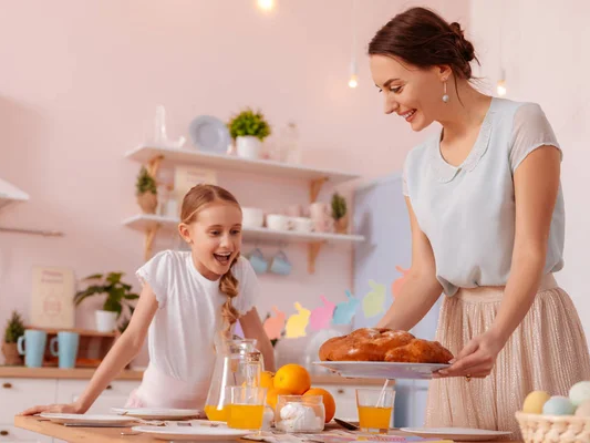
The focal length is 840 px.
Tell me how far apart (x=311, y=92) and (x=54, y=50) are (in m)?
1.26

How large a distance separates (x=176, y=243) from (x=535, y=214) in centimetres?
245

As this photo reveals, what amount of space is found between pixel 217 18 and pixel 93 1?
1.94 ft

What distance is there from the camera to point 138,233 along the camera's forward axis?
146 inches

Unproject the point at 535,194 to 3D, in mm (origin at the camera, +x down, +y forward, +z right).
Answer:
(-47, 1456, 416)

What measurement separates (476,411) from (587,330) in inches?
78.5

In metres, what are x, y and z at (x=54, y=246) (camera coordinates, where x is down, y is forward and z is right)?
(0.11, 3.52, -1.02)

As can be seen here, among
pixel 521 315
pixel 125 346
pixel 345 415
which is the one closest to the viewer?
pixel 521 315

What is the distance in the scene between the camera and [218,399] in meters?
1.41

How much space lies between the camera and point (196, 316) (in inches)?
81.5

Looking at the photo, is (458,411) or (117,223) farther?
(117,223)

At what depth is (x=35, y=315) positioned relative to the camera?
3399mm

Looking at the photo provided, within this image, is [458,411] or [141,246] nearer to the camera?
[458,411]

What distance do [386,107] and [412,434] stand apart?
2.12ft

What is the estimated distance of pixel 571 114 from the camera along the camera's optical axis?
3566 mm

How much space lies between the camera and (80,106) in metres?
3.64

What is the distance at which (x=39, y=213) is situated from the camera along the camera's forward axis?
3.51 meters

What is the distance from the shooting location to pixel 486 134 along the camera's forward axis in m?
1.56

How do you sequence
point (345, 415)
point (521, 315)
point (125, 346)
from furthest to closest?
1. point (345, 415)
2. point (125, 346)
3. point (521, 315)

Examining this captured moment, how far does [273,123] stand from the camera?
404 cm

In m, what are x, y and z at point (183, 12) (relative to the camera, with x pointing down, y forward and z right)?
(-0.97, 3.90, -0.52)

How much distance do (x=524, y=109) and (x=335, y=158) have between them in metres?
2.67

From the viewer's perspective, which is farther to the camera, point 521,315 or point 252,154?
point 252,154
